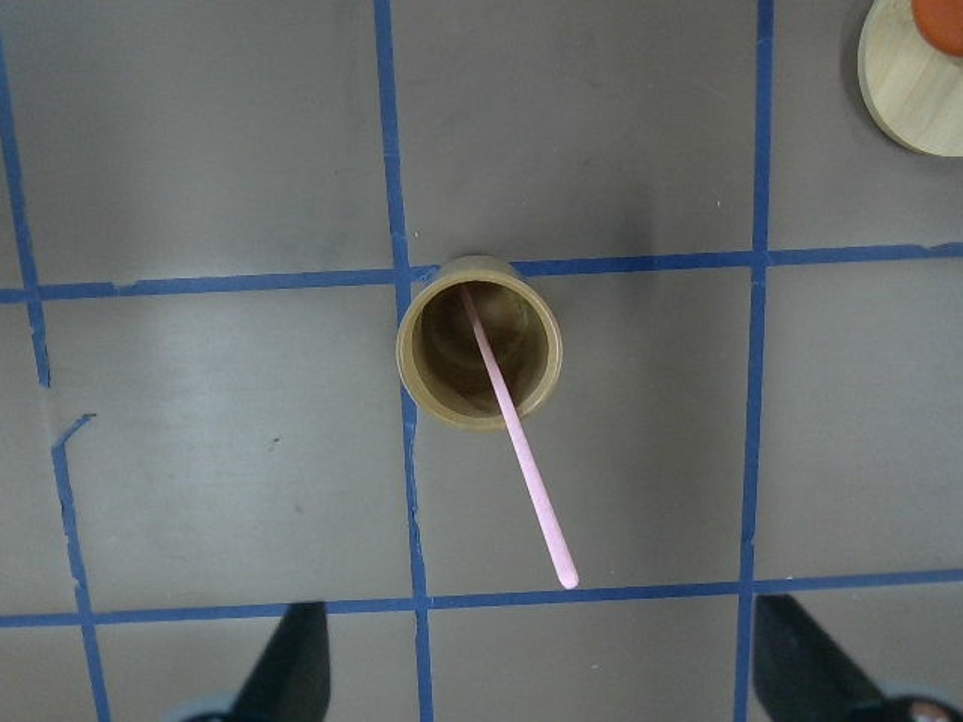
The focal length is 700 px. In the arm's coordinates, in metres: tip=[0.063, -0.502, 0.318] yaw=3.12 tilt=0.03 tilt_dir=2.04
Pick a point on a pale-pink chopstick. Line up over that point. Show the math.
Pale-pink chopstick: pixel (552, 534)
Spot straight below the gripper: (502, 418)
Offset right in the image ~ 0.016 m
Offset up in the image ~ -0.027 m
Image right, in the arm's axes = (cos(yaw), sin(yaw)) = (cos(3.12), sin(3.12)) = (-1.000, 0.022)
Image up, in the arm's axes = (-sin(yaw), cos(yaw)) = (-0.022, -1.000)
Move = offset right * image right + offset up * image up = 0.016 * (-1.000, 0.022) + (-0.027) * (-0.022, -1.000) = (-0.015, 0.027) m
Goal = tip + move = (0.063, -0.502) + (-0.015, 0.027) = (0.048, -0.475) m
Distance to move = sqrt((-0.015)**2 + 0.027**2) = 0.031 m
Lined up before the move (within 0.02 m)? 0.031 >= 0.02, so no
